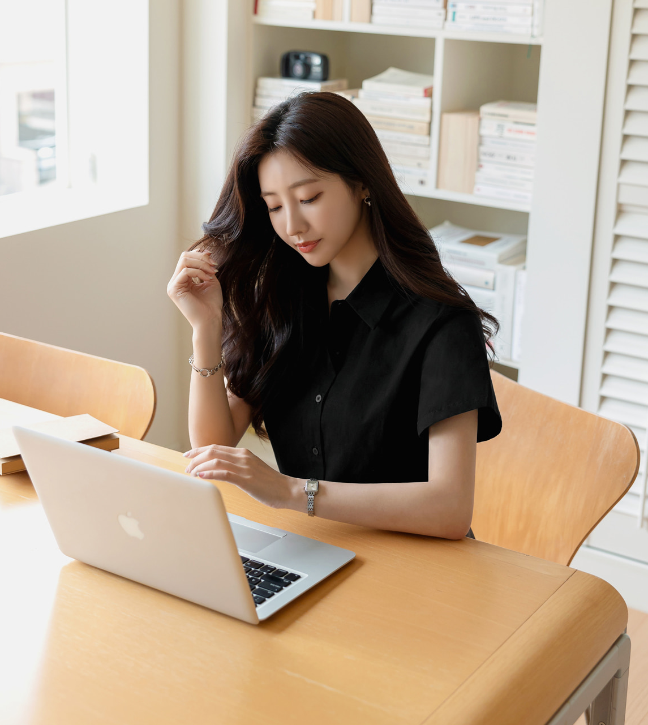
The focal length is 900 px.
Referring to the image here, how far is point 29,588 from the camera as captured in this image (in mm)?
1054

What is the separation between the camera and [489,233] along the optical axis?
2756 mm

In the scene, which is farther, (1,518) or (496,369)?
(496,369)

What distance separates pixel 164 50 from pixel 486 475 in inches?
70.1

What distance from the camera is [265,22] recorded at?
2.74m

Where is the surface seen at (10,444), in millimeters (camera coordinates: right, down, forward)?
(-479, 125, 1379)

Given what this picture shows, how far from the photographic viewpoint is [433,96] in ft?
8.34

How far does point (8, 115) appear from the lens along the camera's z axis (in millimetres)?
2598

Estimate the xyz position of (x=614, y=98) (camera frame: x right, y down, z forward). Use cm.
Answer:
(70, -63, 217)

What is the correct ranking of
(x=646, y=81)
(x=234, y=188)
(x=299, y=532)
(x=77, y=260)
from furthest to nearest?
(x=77, y=260)
(x=646, y=81)
(x=234, y=188)
(x=299, y=532)

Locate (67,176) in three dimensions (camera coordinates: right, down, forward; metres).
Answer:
(-0.79, -0.58, 2.80)

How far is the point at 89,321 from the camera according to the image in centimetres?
263

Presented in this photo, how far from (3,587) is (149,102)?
1945 mm

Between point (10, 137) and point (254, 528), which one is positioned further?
point (10, 137)

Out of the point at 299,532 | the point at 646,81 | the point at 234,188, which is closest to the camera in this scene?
the point at 299,532

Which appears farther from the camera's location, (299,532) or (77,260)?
(77,260)

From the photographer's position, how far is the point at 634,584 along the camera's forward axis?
2.41 metres

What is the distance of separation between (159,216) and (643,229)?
1445mm

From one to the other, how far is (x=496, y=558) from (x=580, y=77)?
1.47 metres

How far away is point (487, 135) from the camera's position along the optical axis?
8.09 feet

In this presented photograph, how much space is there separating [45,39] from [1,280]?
0.82 m

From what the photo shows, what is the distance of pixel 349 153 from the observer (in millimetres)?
1333

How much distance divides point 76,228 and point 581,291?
138 cm
